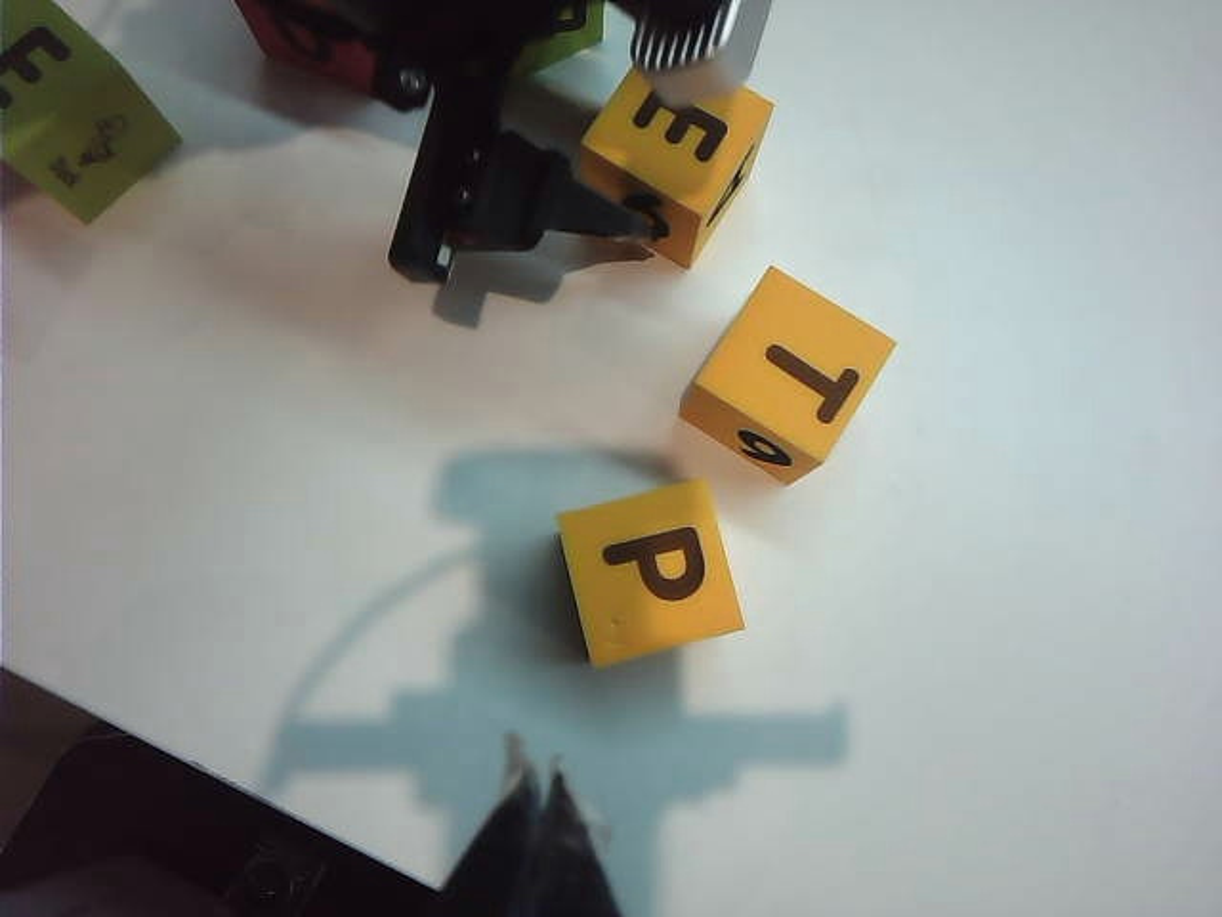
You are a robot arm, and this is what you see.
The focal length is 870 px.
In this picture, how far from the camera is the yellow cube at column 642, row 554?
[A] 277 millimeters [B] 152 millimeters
A
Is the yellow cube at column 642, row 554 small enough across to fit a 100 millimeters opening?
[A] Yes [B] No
A
